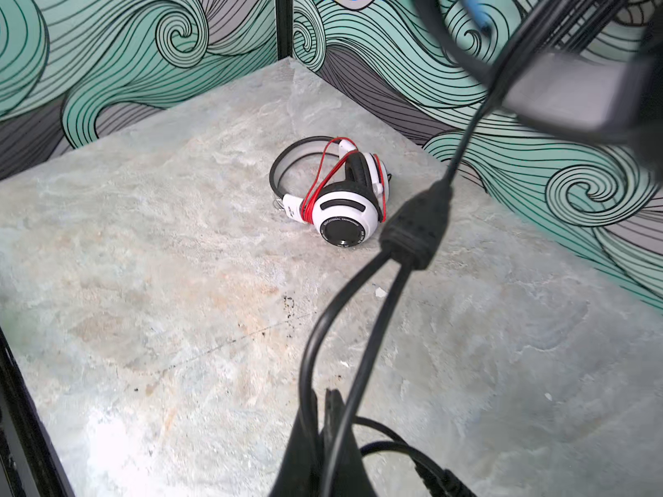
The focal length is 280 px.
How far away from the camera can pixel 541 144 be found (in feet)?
1.565

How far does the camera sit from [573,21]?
102 millimetres

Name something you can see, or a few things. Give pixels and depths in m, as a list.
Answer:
- white headphones [341, 193]: 0.384 m

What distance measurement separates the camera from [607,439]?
1.208ft

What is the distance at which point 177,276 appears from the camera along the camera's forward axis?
400mm

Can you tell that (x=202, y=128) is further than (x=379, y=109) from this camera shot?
No

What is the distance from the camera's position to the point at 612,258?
0.491 metres

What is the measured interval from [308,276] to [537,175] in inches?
17.06

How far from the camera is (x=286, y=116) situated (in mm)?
602

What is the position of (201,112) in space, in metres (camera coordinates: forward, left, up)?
(0.579, 0.276, 0.272)

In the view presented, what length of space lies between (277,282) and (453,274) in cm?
28.0

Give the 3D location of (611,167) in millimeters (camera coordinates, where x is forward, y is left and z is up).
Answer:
(433, -417, 114)

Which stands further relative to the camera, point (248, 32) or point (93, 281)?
point (248, 32)

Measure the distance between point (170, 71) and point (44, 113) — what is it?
0.238 metres

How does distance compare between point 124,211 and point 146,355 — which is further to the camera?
point 124,211

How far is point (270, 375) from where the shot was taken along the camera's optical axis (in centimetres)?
35.3

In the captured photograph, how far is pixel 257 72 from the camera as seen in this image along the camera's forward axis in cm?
67.1

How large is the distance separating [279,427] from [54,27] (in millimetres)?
652
